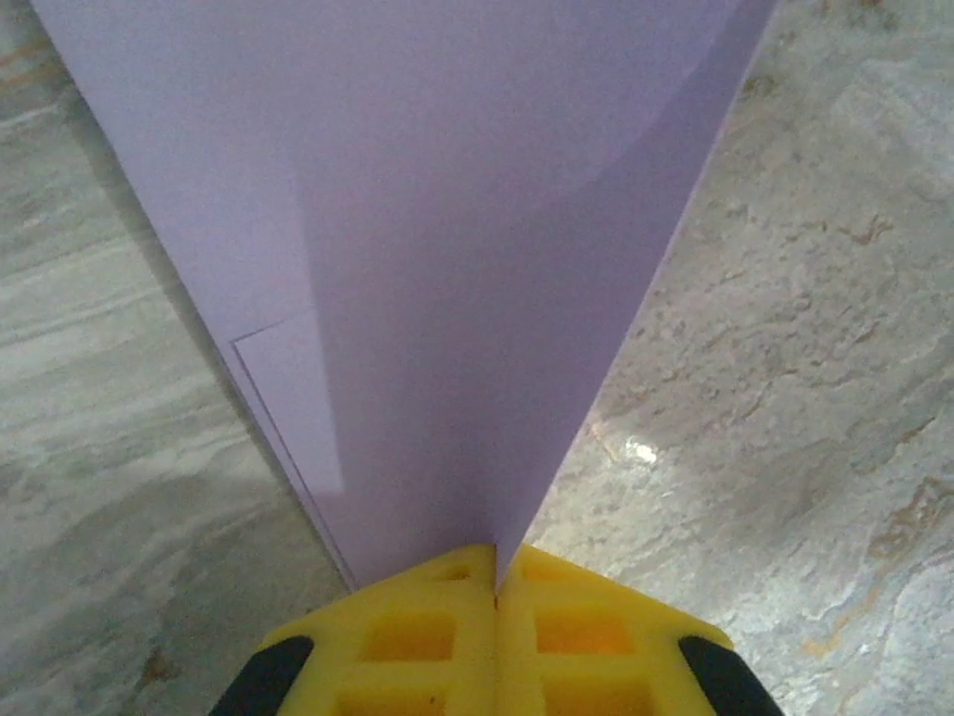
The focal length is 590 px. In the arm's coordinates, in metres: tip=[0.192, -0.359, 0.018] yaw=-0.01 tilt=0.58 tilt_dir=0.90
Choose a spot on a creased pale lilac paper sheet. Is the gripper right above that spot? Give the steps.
Creased pale lilac paper sheet: at (447, 224)
Where the gripper would land: (486, 573)
Error right in the image ≈ -0.008 m
Error up in the image ≈ 0.056 m
Image right, in the arm's axes = (cos(yaw), sin(yaw)) = (cos(-0.01), sin(-0.01)) = (1.000, -0.010)
Image up, in the arm's axes = (-sin(yaw), cos(yaw)) = (0.010, 1.000)
Move = error right × image right + error up × image up = -0.008 × (1.000, -0.010) + 0.056 × (0.010, 1.000) = (-0.007, 0.056) m
Target = tip + move = (0.192, -0.359) + (-0.007, 0.056) = (0.185, -0.303) m
Distance to move = √((-0.007)² + 0.056²) = 0.056 m
Lined up (within 0.02 m)? 0.056 ≥ 0.02, so no
